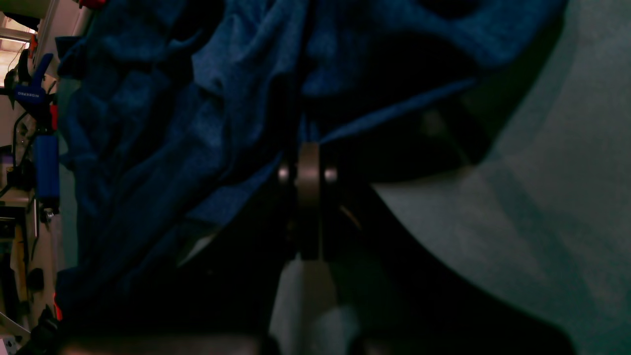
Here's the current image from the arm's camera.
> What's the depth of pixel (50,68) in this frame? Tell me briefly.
Estimated at 50.2 centimetres.
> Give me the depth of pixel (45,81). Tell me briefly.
51.1 centimetres from the camera.
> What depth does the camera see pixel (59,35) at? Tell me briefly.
47.4 centimetres, roughly.
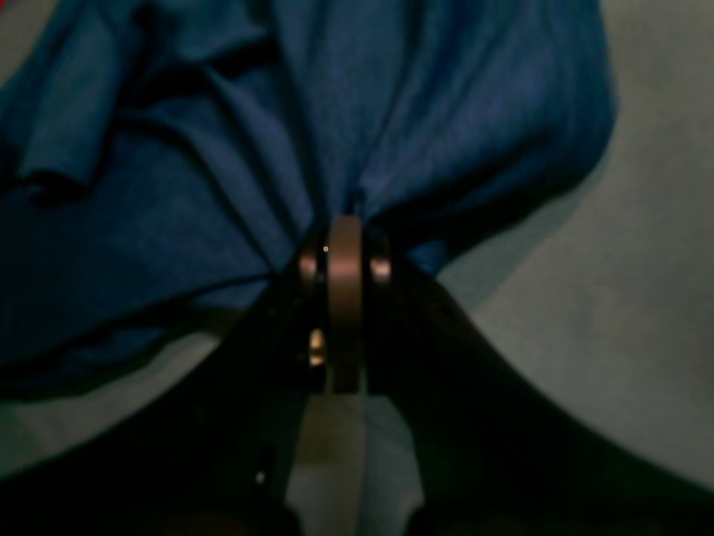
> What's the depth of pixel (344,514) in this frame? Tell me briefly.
Estimated at 14.0 centimetres.
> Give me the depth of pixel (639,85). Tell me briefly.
13.4 centimetres from the camera.
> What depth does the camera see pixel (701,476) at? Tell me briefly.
10.8 centimetres, roughly.
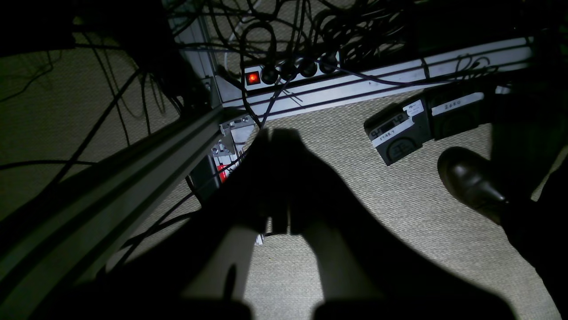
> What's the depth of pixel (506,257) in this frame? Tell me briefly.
Estimated at 82.4 centimetres.
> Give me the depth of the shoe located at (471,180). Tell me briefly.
61.6 centimetres from the camera.
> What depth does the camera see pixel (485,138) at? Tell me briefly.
64.8 centimetres, roughly.
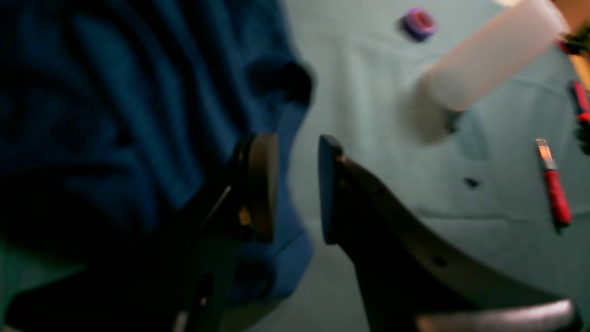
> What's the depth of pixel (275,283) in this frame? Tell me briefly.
Estimated at 17.5 centimetres.
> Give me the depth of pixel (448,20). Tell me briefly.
47.0 centimetres from the camera.
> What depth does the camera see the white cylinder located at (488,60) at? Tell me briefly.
29.8 centimetres, roughly.
